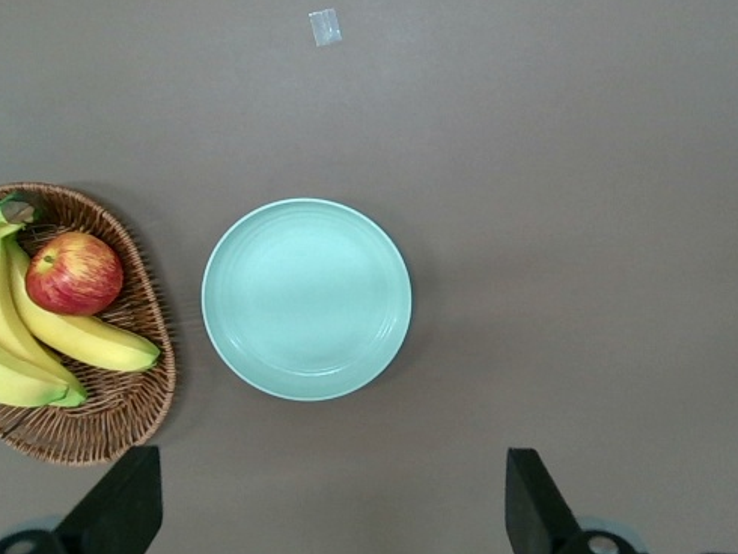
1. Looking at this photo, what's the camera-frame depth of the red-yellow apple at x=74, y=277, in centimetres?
49.5 cm, roughly.
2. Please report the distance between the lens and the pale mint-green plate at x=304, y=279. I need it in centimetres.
It's 57.0 cm away.
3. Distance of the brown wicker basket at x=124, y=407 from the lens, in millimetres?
Its depth is about 584 mm.
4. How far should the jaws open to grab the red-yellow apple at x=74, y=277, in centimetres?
Best guess: 7.3 cm.
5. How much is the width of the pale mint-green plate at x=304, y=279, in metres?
Around 0.196 m, I'd say.
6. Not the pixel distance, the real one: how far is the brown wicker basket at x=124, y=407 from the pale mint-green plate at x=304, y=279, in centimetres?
I'd say 22.5 cm.
